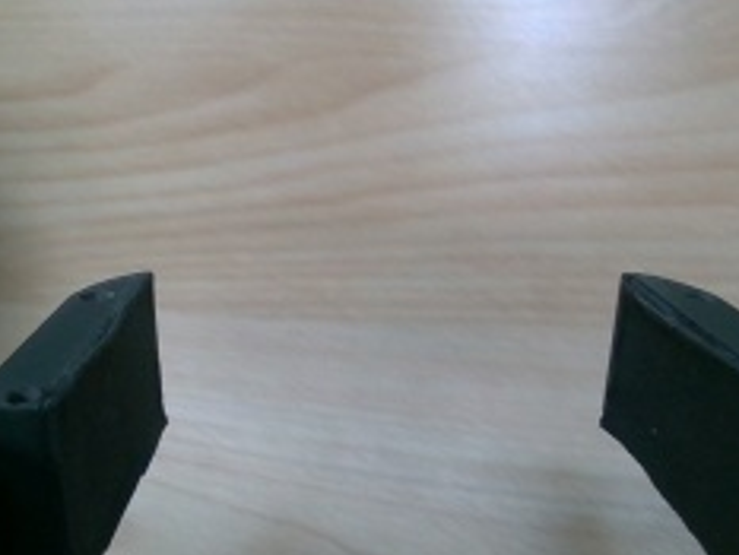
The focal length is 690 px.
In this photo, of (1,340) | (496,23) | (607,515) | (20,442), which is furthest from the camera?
(496,23)

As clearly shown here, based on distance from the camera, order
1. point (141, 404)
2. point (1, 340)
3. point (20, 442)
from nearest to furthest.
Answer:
1. point (20, 442)
2. point (141, 404)
3. point (1, 340)

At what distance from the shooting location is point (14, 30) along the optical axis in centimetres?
22.4

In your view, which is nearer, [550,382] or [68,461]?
[68,461]

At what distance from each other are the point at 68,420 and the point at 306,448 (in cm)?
7.1

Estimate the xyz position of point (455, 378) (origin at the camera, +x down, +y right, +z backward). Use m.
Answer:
(0.020, 0.017, -0.138)

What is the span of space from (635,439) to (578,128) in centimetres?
9.7

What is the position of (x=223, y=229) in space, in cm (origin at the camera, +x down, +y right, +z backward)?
(-1.2, -3.6, -16.5)

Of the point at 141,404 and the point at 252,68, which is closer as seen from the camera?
the point at 141,404

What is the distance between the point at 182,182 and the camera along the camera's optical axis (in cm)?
17.6

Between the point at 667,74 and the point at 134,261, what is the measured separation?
5.56 inches

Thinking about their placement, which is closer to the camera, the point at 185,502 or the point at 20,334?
the point at 185,502

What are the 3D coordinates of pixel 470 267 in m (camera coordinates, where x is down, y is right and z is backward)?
(-0.002, 0.022, -0.152)

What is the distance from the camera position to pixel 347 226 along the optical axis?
16.2 cm

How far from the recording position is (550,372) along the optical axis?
0.137m

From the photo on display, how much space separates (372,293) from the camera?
0.495 feet

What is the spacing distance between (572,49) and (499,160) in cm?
4.5

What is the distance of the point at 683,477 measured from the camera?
85 mm

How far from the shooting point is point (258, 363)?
144 mm

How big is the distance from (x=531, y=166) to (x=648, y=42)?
0.176 feet

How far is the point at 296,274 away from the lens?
0.156m

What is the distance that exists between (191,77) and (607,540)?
6.31 inches

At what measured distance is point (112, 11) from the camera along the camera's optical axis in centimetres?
22.3
